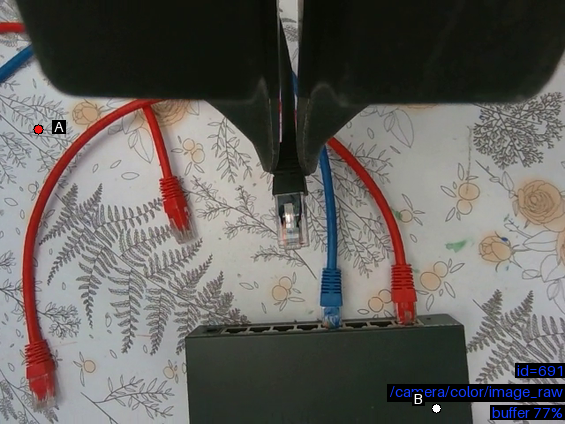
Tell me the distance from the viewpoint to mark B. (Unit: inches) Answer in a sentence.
The distance from the camera to mark B is 7.4 inches.
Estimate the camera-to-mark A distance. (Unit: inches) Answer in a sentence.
The depth of mark A is 9.6 inches.
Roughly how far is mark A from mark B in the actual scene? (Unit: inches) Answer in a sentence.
The 3D distance between mark A and mark B comes to 12.3 inches.
